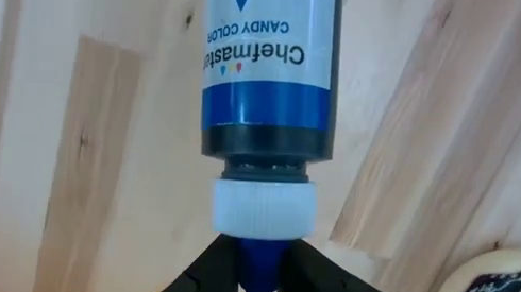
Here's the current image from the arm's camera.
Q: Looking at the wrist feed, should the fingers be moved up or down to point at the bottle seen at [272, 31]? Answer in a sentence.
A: Shift up.
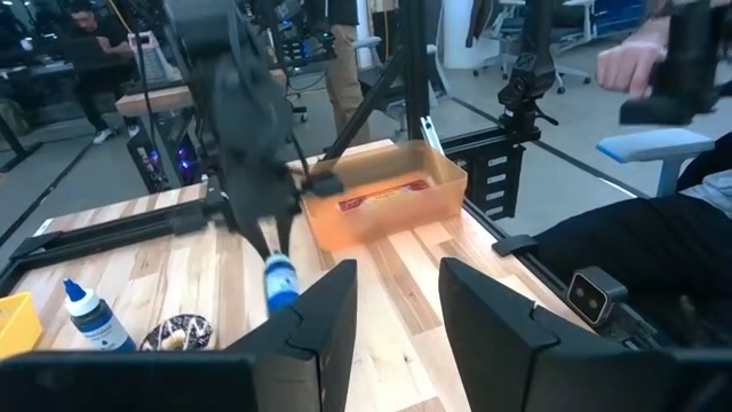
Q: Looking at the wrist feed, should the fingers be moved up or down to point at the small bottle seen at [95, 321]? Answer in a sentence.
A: Shift down.
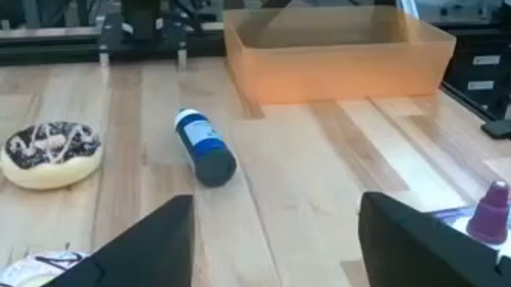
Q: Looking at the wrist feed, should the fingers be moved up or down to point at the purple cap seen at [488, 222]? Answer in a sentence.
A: Shift down.
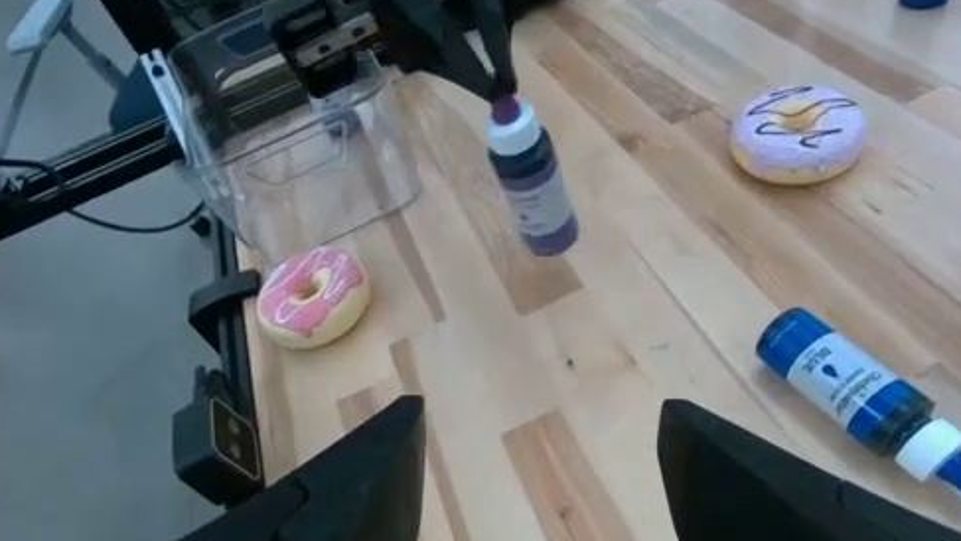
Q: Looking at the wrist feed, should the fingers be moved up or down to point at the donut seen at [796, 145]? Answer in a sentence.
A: Shift up.
